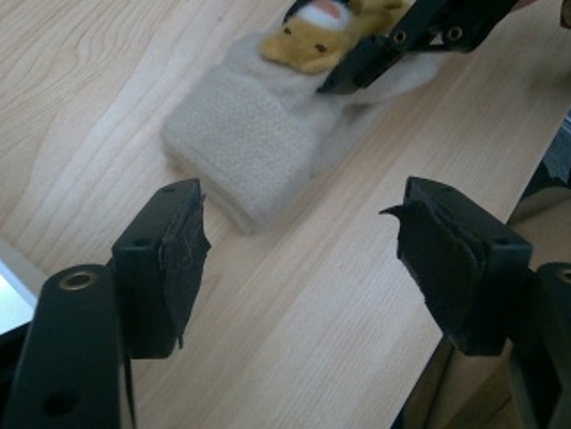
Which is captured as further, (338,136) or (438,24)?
(338,136)

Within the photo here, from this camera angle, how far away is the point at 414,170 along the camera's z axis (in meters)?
0.257

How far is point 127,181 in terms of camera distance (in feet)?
0.721

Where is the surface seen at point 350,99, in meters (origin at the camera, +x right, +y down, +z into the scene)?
(0.036, -0.064, 0.216)

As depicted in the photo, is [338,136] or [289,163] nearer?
[289,163]

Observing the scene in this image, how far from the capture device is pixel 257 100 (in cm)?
19.9

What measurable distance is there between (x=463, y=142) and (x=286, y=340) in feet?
0.591

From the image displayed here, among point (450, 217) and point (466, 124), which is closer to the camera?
point (450, 217)

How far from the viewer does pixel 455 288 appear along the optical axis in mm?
82

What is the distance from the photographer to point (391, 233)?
0.243 metres

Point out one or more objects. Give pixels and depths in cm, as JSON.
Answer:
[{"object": "fluffy cream sock", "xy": [256, 142], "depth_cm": 19.8}]

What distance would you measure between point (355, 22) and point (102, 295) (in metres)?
0.179

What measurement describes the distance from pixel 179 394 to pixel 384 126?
20.5 centimetres

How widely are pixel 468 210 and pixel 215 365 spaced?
160 millimetres

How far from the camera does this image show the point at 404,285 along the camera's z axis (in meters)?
0.236

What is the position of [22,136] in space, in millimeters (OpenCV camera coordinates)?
(-150, -44, 215)

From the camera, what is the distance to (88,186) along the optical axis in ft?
0.705

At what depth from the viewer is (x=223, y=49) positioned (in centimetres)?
25.5
